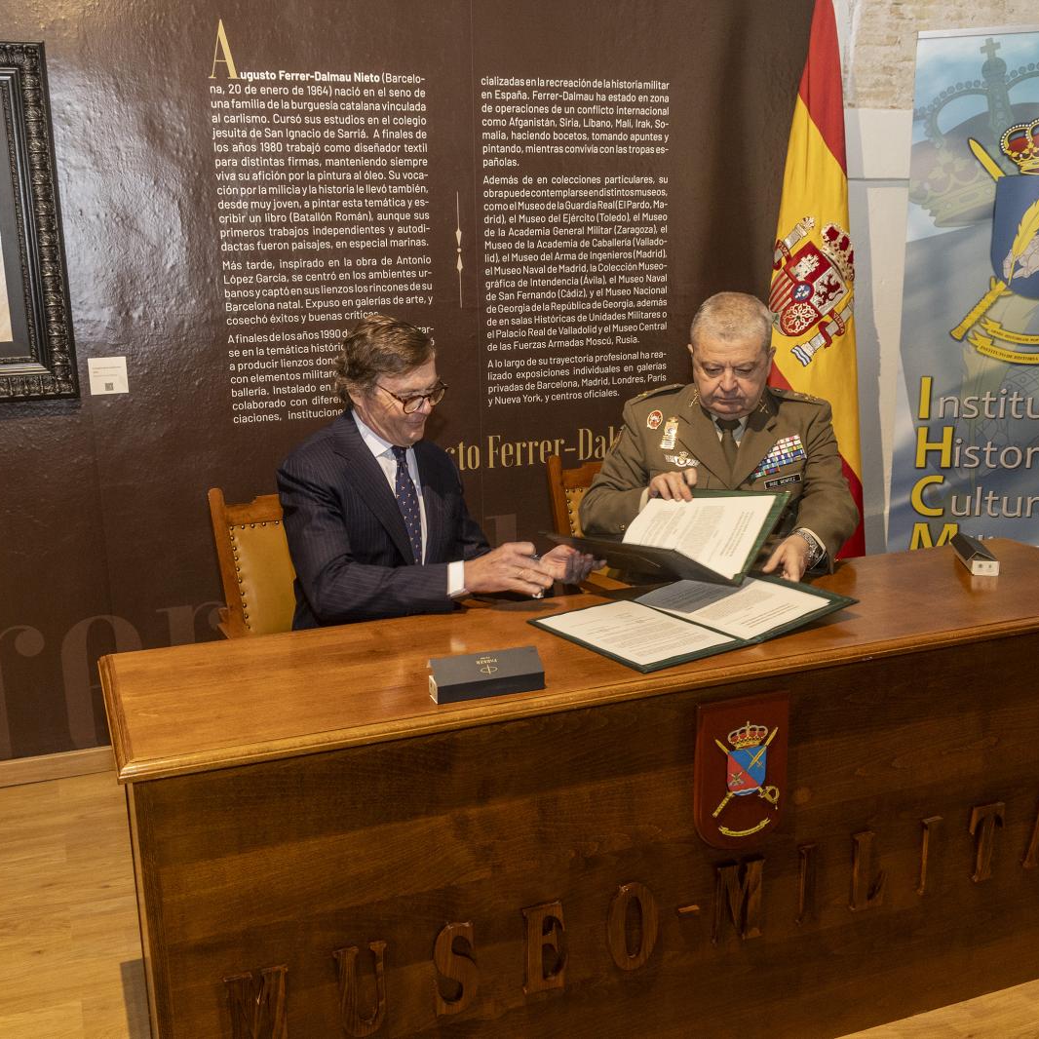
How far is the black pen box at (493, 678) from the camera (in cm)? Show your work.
Endpoints: (429, 682), (543, 666)
True span ≈ 20.2 cm
Span in pixels = √((543 − 429)² + (682 − 666)²) = 115 px
Focal length ≈ 1040 px
Depth = focal length × true span / span in pixels = 1040 × 20.2 / 115 = 182.7 cm
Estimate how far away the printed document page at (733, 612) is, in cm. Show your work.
Endpoints: (638, 601), (830, 601)
True span ≈ 40.9 cm
Span in pixels = 830 − 638 = 192 px
Depth = focal length × true span / span in pixels = 1040 × 40.9 / 192 = 221.5 cm
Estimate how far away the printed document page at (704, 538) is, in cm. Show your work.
Endpoints: (622, 537), (767, 537)
True span ≈ 31.0 cm
Span in pixels = 767 − 622 = 145 px
Depth = focal length × true span / span in pixels = 1040 × 31.0 / 145 = 222.3 cm
